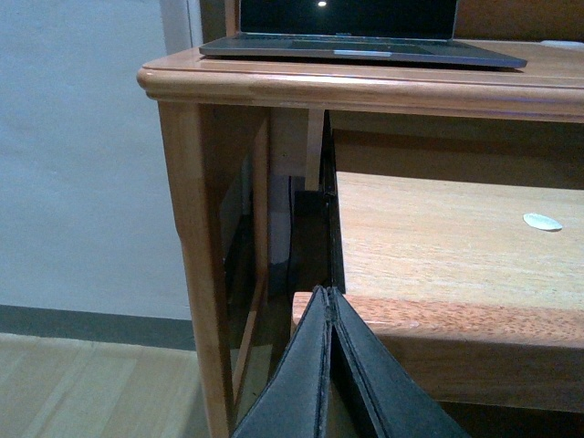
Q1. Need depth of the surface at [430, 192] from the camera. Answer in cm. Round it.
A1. Looks like 30 cm.

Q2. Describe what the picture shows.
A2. A dark laptop sits on top of a wooden desk, with a small flat white object on a lower wooden shelf and a dark pointed gripper in the foreground.

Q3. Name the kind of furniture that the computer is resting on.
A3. A wooden desk

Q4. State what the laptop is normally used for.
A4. It is used for computing tasks such as typing, browsing the web and running programs.

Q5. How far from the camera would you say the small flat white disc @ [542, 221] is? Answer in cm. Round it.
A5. 26 cm.

